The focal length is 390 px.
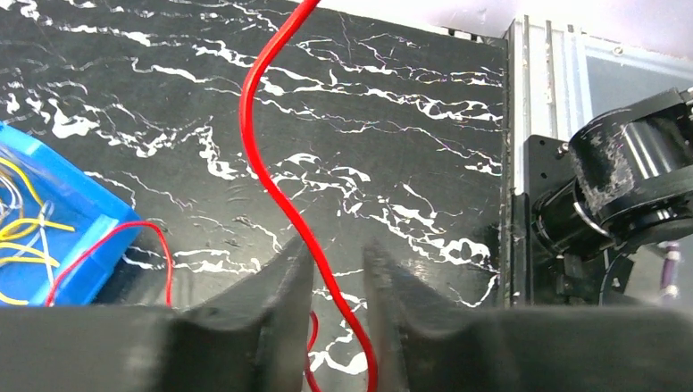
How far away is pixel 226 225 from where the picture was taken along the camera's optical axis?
32.9cm

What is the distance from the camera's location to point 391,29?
46.3cm

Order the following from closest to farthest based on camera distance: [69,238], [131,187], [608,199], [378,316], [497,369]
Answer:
1. [497,369]
2. [378,316]
3. [608,199]
4. [69,238]
5. [131,187]

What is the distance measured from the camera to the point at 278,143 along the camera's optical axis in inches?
14.67

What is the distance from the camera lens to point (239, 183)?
34.9 cm

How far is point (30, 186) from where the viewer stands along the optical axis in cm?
27.6

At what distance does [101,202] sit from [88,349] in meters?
0.26

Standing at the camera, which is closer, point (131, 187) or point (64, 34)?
point (131, 187)

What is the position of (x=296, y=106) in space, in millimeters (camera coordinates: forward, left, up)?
(395, 51, 91)

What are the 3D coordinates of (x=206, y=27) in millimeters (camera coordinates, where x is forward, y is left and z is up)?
(433, 158, 191)

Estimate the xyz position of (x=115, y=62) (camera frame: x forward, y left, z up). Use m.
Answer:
(0.396, 0.240, 0.139)

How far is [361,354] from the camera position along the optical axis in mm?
294

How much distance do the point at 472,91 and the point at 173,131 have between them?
0.32 meters

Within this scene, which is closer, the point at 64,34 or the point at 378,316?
the point at 378,316

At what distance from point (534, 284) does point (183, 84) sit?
0.38m

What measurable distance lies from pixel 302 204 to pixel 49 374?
1.038ft

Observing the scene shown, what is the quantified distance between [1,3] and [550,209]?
605 mm

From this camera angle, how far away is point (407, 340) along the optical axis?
0.05 m

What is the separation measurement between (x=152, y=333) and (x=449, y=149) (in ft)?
1.25

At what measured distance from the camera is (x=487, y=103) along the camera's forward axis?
42.5 cm

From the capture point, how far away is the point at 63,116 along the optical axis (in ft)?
1.19

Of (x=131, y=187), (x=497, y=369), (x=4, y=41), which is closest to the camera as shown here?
(x=497, y=369)
